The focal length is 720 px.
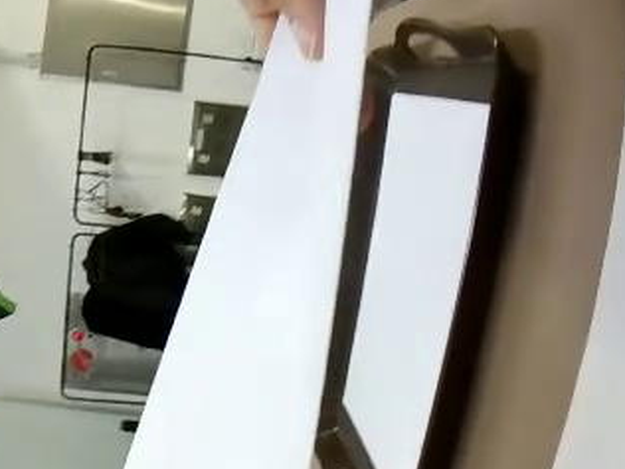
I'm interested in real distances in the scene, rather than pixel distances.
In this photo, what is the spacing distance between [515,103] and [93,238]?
150.37 inches

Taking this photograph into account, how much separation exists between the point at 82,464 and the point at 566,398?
4.511 metres

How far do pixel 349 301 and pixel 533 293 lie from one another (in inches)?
12.10

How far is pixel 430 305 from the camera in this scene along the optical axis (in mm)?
515

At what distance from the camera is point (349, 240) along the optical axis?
69.7cm

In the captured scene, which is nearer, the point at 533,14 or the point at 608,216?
the point at 608,216

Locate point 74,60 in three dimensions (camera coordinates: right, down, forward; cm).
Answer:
(-133.5, -103.1, 387.2)

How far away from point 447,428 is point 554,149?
0.603 ft

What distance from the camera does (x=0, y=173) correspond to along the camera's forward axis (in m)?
3.929

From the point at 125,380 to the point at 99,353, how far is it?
241 mm

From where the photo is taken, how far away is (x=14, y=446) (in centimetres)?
423.6

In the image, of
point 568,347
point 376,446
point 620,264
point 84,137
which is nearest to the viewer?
point 620,264

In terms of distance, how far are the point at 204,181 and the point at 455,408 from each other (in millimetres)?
3728

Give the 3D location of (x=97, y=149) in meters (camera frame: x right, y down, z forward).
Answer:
(-1.219, -0.508, 3.967)

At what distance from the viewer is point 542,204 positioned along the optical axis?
1.260ft

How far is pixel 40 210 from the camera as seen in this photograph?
4.003 m

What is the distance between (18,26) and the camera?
3817 millimetres

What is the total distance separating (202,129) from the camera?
4029 mm

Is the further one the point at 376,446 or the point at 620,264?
the point at 376,446

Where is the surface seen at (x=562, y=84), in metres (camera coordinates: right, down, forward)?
(0.139, -0.084, 0.373)

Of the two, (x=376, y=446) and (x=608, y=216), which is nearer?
(x=608, y=216)

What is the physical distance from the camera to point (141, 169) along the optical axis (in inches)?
157.88

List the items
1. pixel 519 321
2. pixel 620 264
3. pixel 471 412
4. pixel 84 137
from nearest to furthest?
pixel 620 264 < pixel 519 321 < pixel 471 412 < pixel 84 137
